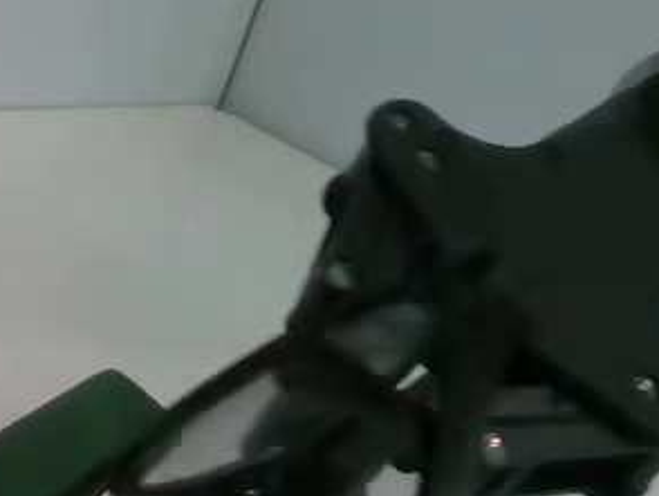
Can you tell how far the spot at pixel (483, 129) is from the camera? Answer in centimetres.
88.4 centimetres
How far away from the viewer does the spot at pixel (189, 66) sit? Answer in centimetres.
88.8 centimetres
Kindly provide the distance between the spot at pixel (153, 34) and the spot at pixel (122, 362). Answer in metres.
0.367 metres
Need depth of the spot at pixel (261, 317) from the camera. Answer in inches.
23.8 inches
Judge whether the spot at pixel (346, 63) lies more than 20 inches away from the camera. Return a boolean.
true
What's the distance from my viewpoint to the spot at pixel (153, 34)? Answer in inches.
32.5 inches
